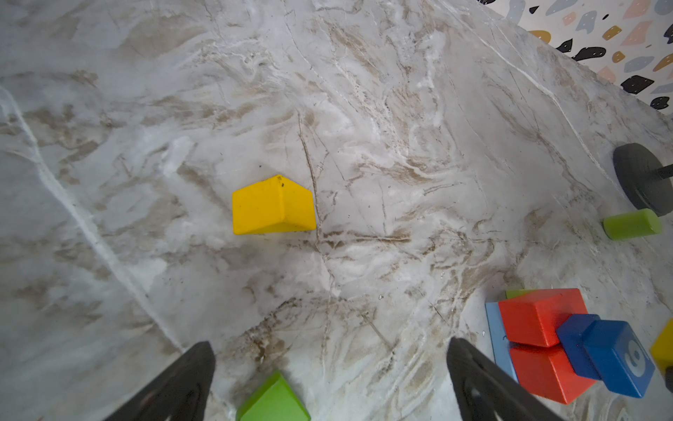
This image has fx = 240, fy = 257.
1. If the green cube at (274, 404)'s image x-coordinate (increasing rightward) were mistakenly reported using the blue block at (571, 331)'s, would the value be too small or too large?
too large
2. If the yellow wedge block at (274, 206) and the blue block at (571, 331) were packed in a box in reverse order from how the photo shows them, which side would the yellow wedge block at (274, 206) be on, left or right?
right
